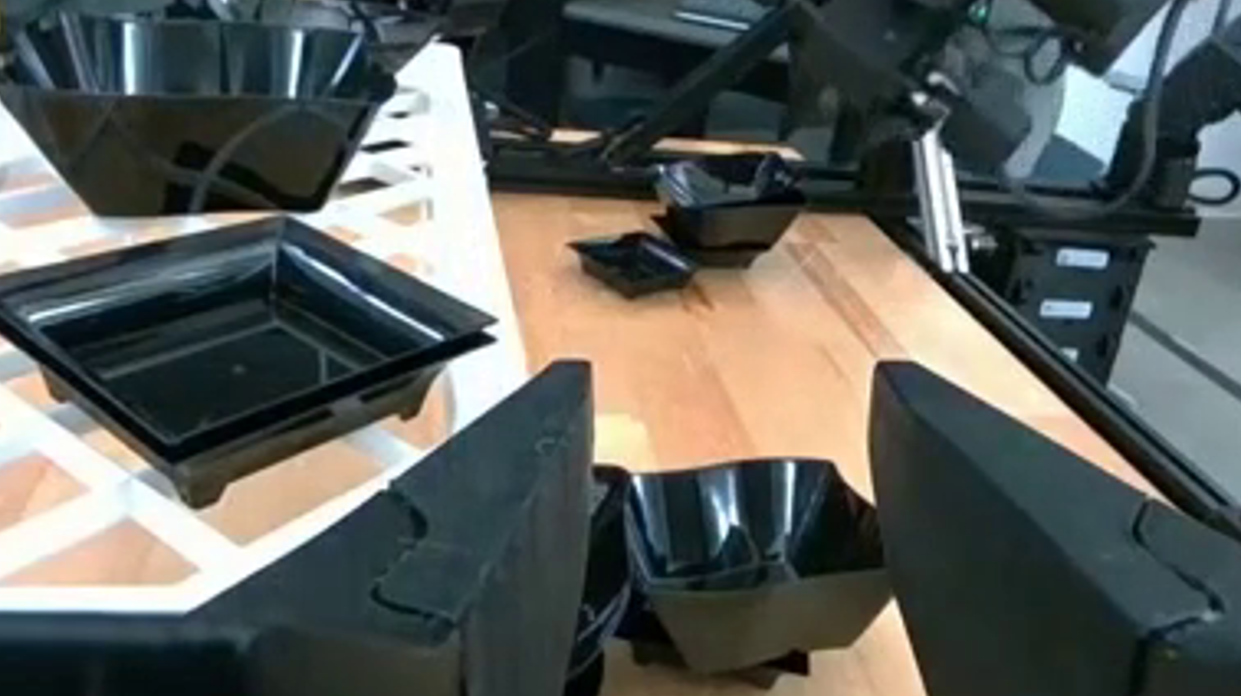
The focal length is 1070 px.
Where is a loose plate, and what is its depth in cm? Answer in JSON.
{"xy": [750, 553], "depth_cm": 34.2}
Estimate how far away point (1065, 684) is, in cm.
6.7
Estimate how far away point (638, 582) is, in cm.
30.0
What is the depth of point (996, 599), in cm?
7.7
